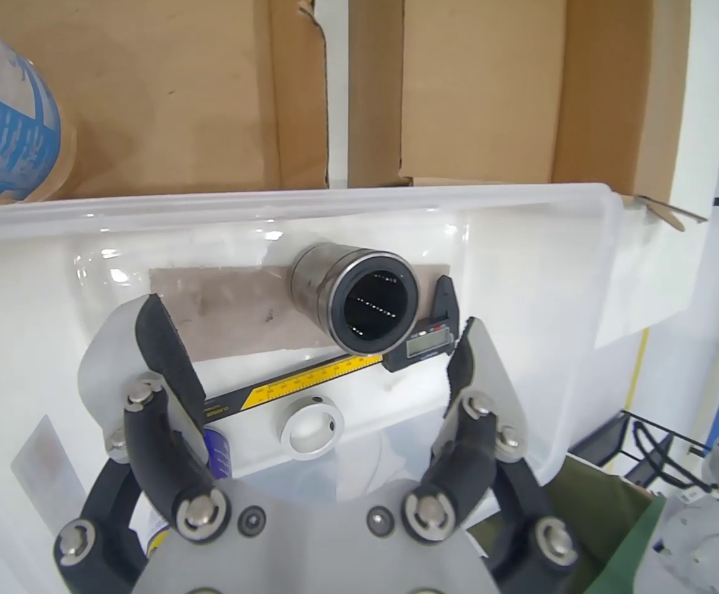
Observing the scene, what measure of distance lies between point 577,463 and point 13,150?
1.198 meters

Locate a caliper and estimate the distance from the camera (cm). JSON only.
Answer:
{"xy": [322, 376], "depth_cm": 21.6}

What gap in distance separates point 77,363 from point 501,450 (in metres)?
0.201

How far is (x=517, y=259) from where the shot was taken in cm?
22.9

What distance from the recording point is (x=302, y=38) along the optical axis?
124 millimetres

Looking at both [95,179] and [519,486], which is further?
[95,179]

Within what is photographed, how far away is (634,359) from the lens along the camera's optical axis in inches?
86.61

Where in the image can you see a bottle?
[2,136]

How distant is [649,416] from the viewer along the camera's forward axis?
92.18 inches

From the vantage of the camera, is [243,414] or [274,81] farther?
[243,414]

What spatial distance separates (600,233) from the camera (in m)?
0.178

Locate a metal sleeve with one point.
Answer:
(352, 300)

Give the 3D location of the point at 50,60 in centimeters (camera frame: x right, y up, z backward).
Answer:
(-14.2, 11.1, -11.5)

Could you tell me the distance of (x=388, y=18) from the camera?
13.5 cm

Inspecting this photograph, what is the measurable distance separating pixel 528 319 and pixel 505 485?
17.4cm

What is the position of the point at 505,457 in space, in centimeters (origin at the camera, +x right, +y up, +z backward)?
(4.0, -4.4, -8.4)

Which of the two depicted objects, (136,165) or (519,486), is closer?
(519,486)

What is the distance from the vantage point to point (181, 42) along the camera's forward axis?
139 millimetres

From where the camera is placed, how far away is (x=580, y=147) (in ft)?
0.865

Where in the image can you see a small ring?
[312, 426]

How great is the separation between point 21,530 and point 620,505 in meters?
1.034
